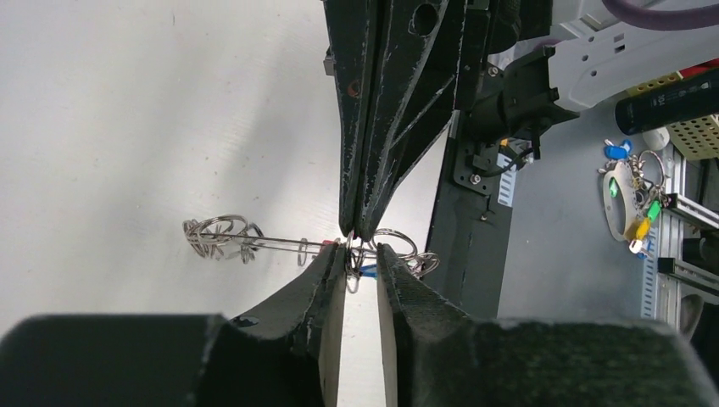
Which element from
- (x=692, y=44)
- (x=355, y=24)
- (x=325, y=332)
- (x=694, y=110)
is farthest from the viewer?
(x=694, y=110)

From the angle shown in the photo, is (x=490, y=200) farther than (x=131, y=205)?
Yes

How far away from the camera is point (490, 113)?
46.8 cm

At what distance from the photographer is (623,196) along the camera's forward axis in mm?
646

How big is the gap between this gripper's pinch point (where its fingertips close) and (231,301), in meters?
0.262

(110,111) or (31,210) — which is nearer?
(31,210)

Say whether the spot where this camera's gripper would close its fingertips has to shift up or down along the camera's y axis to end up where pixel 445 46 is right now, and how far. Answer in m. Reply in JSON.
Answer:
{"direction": "up", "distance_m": 0.084}

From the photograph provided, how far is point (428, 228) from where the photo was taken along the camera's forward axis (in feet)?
1.542

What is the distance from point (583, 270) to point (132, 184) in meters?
0.631

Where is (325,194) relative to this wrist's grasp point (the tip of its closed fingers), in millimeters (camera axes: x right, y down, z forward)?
(-43, -32, 268)

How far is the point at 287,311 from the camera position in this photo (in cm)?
7.9

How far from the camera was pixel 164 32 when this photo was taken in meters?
0.365

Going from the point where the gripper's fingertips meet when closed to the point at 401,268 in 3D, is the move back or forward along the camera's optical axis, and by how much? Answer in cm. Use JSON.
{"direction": "back", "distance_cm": 3.8}

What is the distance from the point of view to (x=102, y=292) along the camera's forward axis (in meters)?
0.321

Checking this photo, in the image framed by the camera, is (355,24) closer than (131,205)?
Yes

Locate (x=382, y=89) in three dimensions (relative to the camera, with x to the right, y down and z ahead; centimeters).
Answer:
(0.7, -4.1, 13.0)

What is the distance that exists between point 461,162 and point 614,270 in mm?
361

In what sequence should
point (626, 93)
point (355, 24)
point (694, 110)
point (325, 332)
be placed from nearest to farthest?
point (325, 332), point (355, 24), point (694, 110), point (626, 93)

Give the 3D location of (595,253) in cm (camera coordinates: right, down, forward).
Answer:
(38.2, 7.7, 60.3)

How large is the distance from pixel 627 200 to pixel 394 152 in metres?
0.672

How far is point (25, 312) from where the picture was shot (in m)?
0.298

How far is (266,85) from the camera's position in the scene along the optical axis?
403mm

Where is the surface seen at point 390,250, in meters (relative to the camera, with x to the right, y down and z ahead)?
(0.009, 0.016, 0.133)

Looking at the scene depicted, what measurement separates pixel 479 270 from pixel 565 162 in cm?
25.5

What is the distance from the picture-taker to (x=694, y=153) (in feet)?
2.438

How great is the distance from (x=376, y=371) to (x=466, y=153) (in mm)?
302

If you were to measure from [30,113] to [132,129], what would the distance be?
76 millimetres
